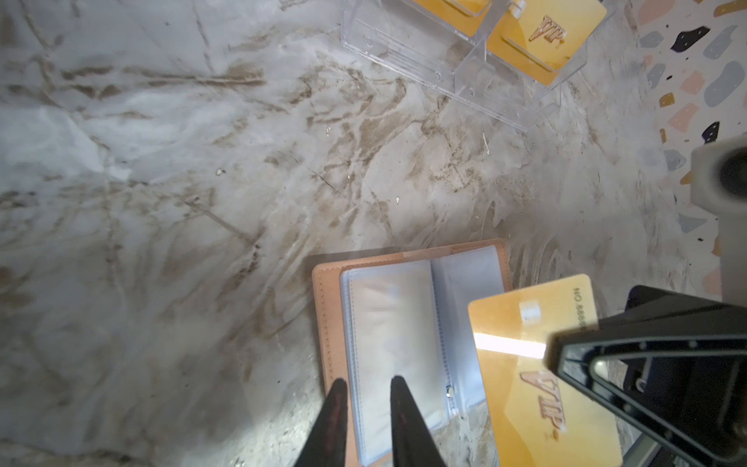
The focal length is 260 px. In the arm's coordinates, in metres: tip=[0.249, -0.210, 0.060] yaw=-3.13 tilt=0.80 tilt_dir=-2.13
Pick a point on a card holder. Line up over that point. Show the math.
Card holder: at (327, 323)
Where the gripper would land: (327, 364)
Offset right in the picture ≈ -0.001 m
Offset up in the picture ≈ 0.019 m
Picture right, in the arm's axes = (cos(yaw), sin(yaw)) = (cos(-3.13), sin(-3.13)) = (-1.000, -0.012)
Picture up, in the arm's axes = (-sin(yaw), cos(yaw)) = (0.012, -1.000)
Move = offset right × picture right + offset up × picture up = -0.001 × (-1.000, -0.012) + 0.019 × (0.012, -1.000) = (0.001, -0.019) m
Goal = tip + move = (0.249, -0.210) + (0.001, -0.019) = (0.250, -0.229) m
Distance to move = √(0.001² + (-0.019)²) = 0.019 m
Lined up before the move (within 0.02 m)? 0.019 < 0.02, so yes
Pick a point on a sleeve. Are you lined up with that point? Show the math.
Sleeve: at (388, 323)
Where the gripper would land: (327, 364)
Offset right in the picture ≈ 0.034 m
Offset up in the picture ≈ 0.017 m
Picture right, in the arm's axes = (cos(yaw), sin(yaw)) = (cos(-3.13), sin(-3.13)) = (-1.000, -0.012)
Picture up, in the arm's axes = (-sin(yaw), cos(yaw)) = (0.012, -1.000)
Move = offset right × picture right + offset up × picture up = 0.034 × (-1.000, -0.012) + 0.017 × (0.012, -1.000) = (-0.034, -0.017) m
Goal = tip + move = (0.249, -0.210) + (-0.034, -0.017) = (0.215, -0.227) m
Distance to move = √((-0.034)² + (-0.017)²) = 0.038 m
Lined up (within 0.02 m)? 0.038 ≥ 0.02, so no
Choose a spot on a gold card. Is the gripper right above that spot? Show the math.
Gold card: at (525, 323)
Where the gripper would land: (327, 364)
Offset right in the picture ≈ 0.070 m
Offset up in the picture ≈ 0.020 m
Picture right, in the arm's axes = (cos(yaw), sin(yaw)) = (cos(-3.13), sin(-3.13)) = (-1.000, -0.012)
Picture up, in the arm's axes = (-sin(yaw), cos(yaw)) = (0.012, -1.000)
Move = offset right × picture right + offset up × picture up = 0.070 × (-1.000, -0.012) + 0.020 × (0.012, -1.000) = (-0.070, -0.021) m
Goal = tip + move = (0.249, -0.210) + (-0.070, -0.021) = (0.179, -0.231) m
Distance to move = √((-0.070)² + (-0.021)²) = 0.073 m
Lined up (within 0.02 m)? 0.073 ≥ 0.02, so no
